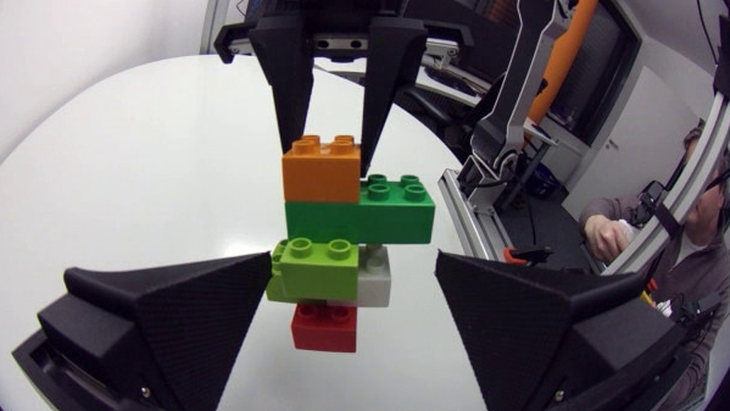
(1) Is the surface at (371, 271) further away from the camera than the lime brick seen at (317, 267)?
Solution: yes
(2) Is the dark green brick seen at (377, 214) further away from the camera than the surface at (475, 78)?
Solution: no
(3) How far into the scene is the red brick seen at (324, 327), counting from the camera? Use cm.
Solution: 11.8
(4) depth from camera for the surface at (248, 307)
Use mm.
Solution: 90
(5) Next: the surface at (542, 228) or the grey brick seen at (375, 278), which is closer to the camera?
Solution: grey brick seen at (375, 278)
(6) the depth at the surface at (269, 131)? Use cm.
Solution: 47.7
